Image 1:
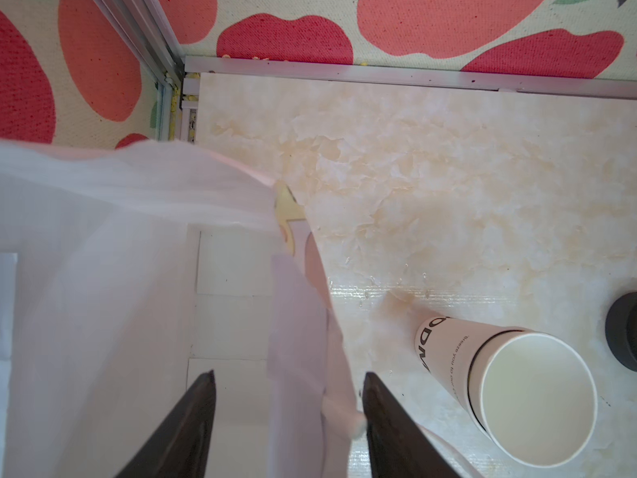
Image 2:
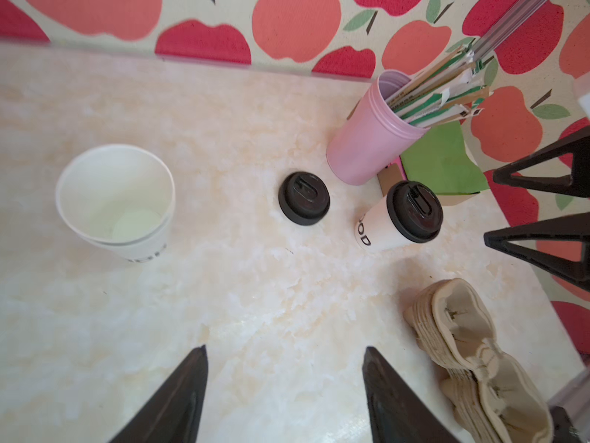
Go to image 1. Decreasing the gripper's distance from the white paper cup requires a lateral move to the right.
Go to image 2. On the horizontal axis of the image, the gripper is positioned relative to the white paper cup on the right.
